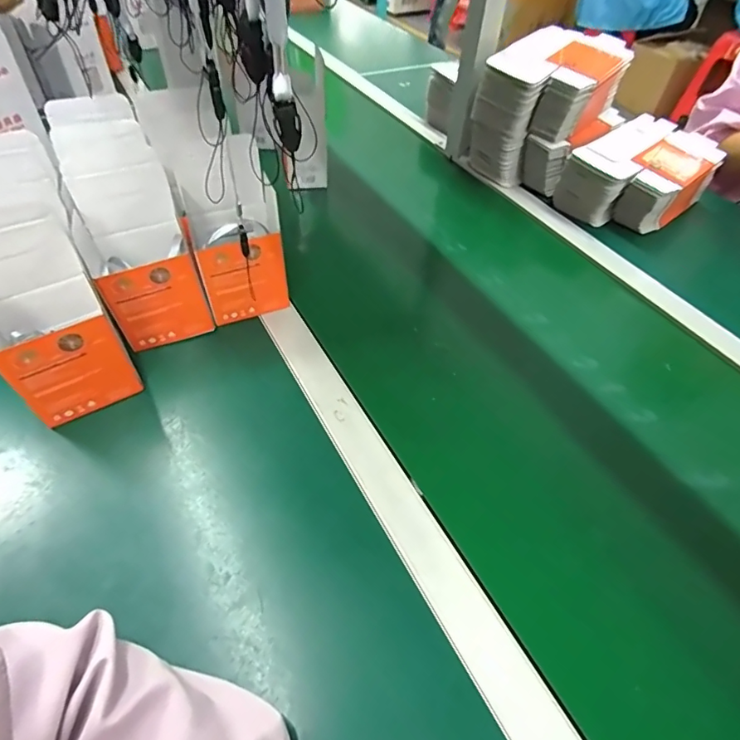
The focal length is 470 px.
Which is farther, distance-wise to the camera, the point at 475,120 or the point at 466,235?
the point at 466,235

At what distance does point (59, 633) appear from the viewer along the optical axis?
26.0cm

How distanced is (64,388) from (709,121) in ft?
3.543

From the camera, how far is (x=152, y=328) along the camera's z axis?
1.596ft

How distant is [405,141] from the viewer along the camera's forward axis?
3.327 feet

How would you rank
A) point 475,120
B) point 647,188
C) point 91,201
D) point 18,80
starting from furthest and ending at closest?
point 475,120 → point 647,188 → point 18,80 → point 91,201

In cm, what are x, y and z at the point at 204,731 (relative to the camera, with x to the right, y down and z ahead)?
(-9.0, 19.6, 25.5)

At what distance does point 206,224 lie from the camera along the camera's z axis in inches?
19.82

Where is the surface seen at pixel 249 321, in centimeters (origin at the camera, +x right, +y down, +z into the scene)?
(-13.8, -5.6, 53.7)

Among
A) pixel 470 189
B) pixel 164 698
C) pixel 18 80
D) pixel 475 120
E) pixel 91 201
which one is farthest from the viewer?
pixel 470 189

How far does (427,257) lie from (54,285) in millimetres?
710

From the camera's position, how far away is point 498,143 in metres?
0.738

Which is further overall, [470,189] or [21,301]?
[470,189]

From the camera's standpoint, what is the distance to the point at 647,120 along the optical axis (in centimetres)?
74.4

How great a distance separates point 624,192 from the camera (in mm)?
680

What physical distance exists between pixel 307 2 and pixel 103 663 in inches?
69.15

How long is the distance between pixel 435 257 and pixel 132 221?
641 mm

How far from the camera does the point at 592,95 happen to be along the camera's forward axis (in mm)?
686

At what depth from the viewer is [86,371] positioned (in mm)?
416

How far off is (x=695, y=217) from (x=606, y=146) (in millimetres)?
235

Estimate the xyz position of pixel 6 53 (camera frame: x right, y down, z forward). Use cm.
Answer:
(-36.7, -31.9, 47.4)

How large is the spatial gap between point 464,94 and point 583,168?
0.241m

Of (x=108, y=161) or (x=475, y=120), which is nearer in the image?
(x=108, y=161)
